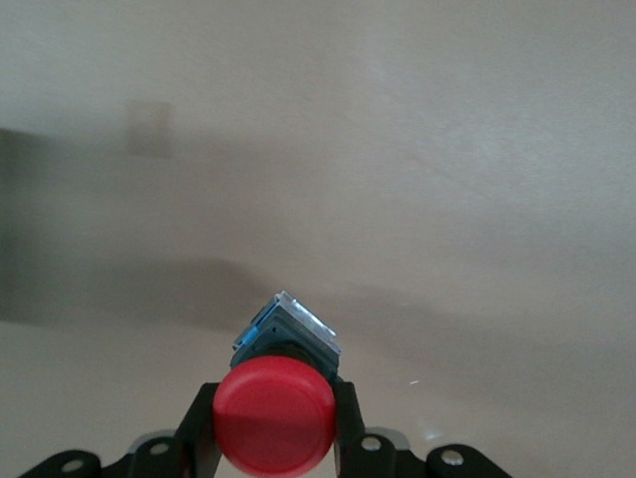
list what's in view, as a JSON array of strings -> ["round red cap", "small blue and grey device", "black bracket arms", "silver screws", "plain pale surface"]
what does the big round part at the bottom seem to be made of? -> It looks like plastic.
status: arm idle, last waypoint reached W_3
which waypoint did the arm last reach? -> The arm last reached waypoint W_3.
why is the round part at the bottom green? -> It's red, not green.
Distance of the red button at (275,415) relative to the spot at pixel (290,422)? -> About 0.5 cm
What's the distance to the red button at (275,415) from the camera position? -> About 13.6 cm
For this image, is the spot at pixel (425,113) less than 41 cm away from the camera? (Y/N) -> Y
